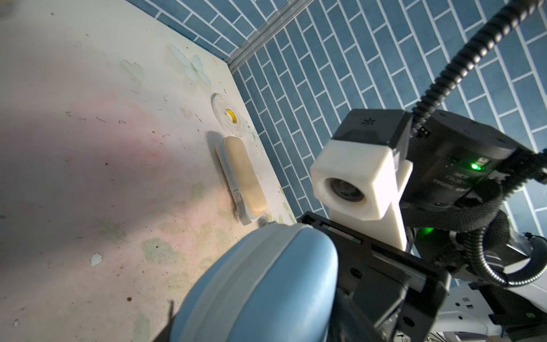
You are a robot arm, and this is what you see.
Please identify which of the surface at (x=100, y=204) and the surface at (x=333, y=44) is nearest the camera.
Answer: surface at (x=100, y=204)
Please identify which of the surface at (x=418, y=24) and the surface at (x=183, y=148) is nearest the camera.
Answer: surface at (x=183, y=148)
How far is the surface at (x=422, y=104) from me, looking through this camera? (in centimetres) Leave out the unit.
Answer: 10.0
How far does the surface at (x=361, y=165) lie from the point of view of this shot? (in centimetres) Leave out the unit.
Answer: 8.4
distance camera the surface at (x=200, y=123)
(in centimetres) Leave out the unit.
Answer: 41.4
